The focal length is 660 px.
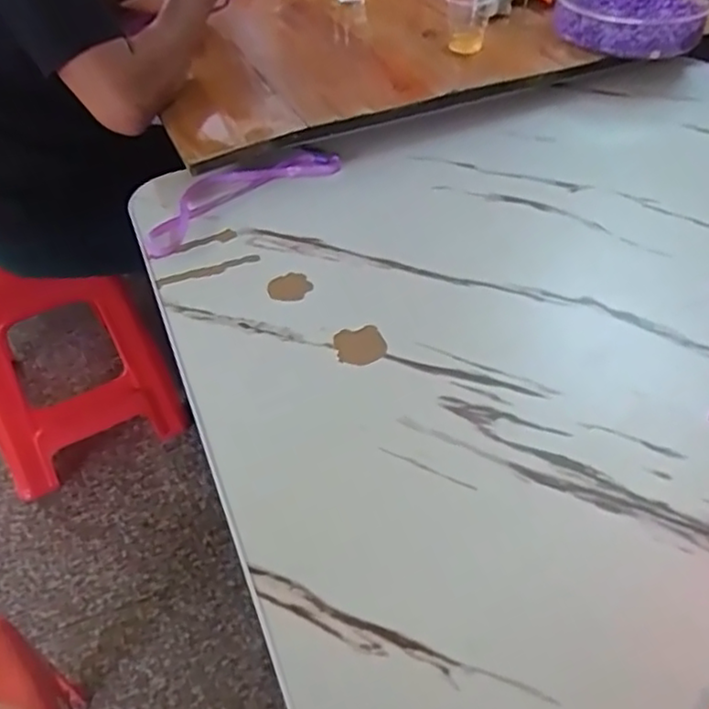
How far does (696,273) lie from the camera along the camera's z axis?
62.6cm

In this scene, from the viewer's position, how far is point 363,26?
108.3cm

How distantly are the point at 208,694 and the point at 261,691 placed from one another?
8.5 cm

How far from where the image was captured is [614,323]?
0.57 meters

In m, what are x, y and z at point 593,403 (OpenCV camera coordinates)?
(0.181, 0.037, 0.508)

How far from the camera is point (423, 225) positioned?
2.406 feet

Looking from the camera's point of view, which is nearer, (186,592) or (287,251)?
(287,251)

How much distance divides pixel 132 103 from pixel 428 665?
718mm

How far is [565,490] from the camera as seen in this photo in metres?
0.46

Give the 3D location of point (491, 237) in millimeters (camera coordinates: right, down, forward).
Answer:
(148, -127, 715)

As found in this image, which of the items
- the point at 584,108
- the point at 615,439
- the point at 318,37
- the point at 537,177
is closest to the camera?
the point at 615,439

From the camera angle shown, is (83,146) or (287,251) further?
(83,146)

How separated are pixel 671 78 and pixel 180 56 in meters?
0.66

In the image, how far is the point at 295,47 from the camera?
3.459 feet

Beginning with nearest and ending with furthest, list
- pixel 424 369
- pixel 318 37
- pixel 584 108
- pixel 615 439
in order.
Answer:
1. pixel 615 439
2. pixel 424 369
3. pixel 584 108
4. pixel 318 37

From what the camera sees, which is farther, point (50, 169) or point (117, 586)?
point (117, 586)

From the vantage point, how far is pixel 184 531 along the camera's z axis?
49.46 inches

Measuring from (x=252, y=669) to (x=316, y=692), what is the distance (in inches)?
31.30

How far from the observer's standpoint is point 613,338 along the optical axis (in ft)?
1.84

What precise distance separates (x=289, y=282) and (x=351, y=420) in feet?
0.58

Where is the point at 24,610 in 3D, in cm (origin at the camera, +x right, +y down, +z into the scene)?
(-58.7, 45.4, 115.3)

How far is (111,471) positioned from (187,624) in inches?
15.21

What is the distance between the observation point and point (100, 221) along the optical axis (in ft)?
3.23
